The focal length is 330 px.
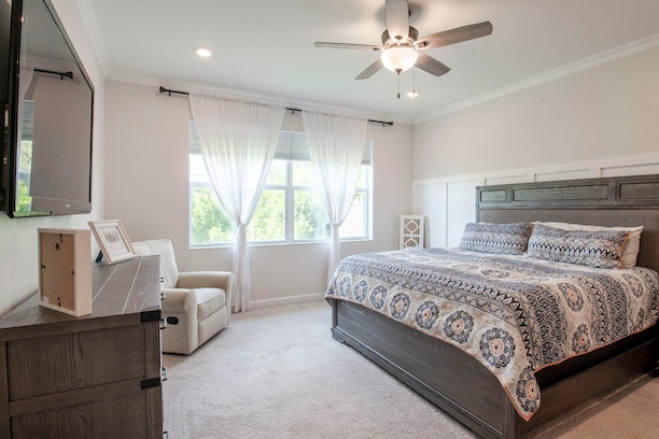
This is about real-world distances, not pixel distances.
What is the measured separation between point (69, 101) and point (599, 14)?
3.36 metres

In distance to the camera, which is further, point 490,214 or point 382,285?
point 490,214

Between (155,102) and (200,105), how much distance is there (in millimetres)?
459

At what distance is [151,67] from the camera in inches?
131

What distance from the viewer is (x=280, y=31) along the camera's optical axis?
2.62m

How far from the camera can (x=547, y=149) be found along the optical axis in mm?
3430

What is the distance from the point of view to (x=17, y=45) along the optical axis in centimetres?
103

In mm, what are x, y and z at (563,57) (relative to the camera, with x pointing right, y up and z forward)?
(2149, 1485, 3003)

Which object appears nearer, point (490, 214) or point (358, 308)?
point (358, 308)

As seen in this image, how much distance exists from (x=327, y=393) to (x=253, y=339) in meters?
1.15

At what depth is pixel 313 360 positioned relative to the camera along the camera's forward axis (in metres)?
2.73

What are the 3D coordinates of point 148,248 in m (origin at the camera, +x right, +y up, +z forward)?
(-1.63, -0.26, 3.00)

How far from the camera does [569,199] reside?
125 inches

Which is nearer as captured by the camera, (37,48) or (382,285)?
(37,48)

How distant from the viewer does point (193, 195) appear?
153 inches

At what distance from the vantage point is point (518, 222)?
11.8ft

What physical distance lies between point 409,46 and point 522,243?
2.14 meters

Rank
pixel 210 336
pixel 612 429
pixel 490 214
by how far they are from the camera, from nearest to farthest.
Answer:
pixel 612 429
pixel 210 336
pixel 490 214

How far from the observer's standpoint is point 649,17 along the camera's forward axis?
2362 mm

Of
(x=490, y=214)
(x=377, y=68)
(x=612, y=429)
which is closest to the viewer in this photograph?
(x=612, y=429)

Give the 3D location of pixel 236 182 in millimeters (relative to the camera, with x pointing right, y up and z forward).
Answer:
(-1090, 436, 3903)

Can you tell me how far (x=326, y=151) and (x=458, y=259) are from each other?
2.32 metres

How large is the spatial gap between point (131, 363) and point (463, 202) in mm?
4140
